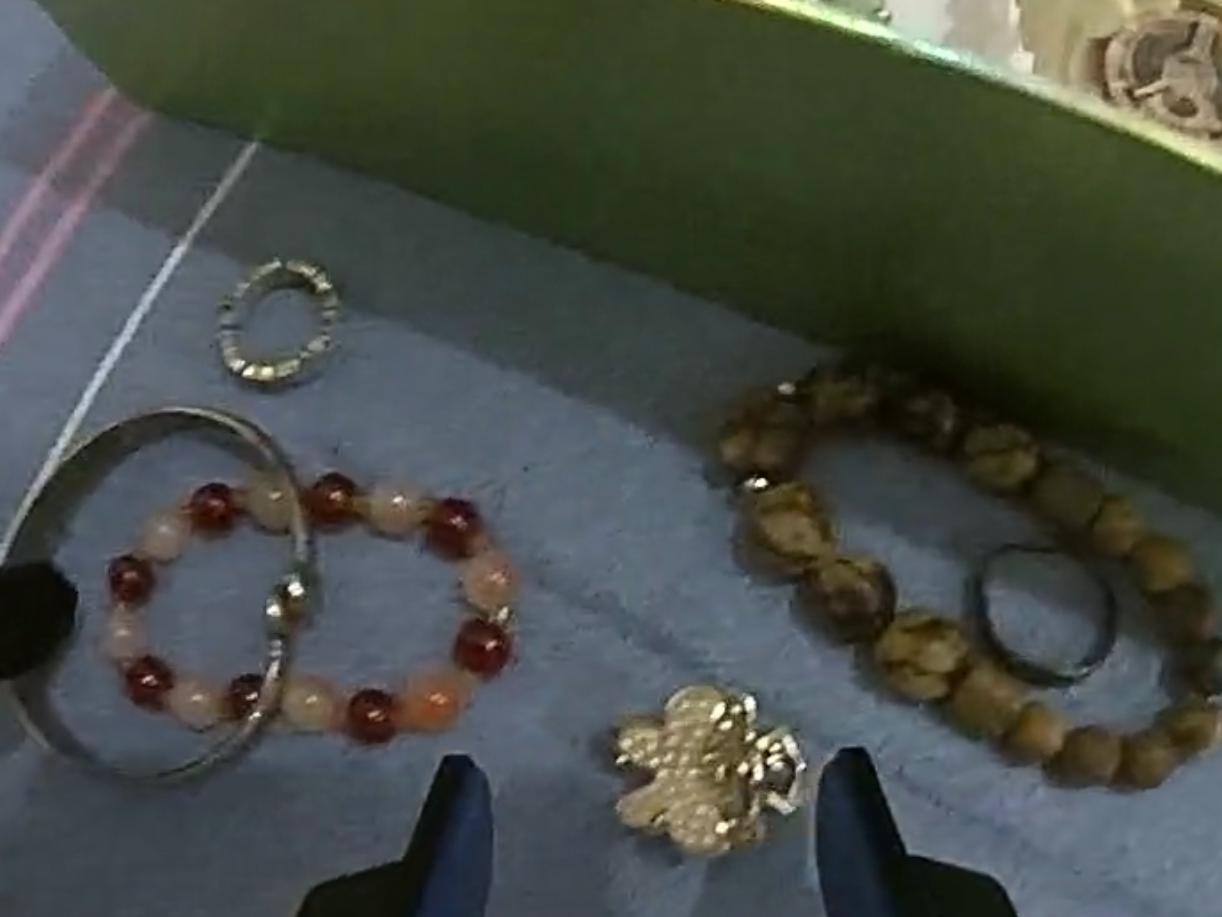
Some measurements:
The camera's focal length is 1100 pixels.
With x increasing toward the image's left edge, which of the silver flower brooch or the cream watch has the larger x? the silver flower brooch
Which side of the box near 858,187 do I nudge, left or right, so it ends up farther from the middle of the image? left
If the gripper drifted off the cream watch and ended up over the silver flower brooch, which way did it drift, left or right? left
